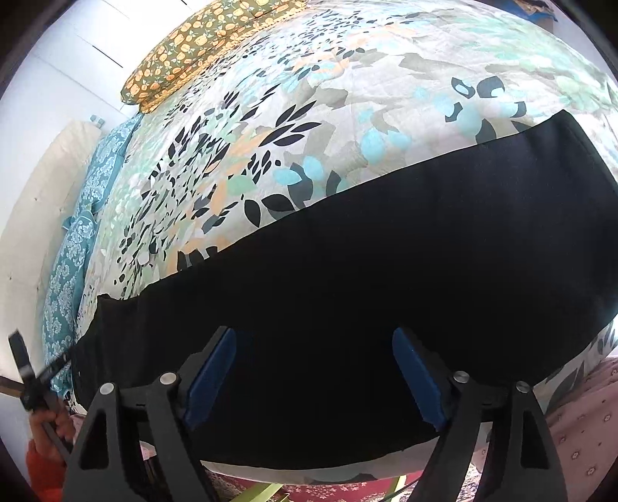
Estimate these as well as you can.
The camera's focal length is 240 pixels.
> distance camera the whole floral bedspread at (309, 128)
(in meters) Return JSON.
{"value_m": 0.213}
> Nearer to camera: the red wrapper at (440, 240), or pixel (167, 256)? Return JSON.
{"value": null}
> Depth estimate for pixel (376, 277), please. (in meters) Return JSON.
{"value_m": 0.127}
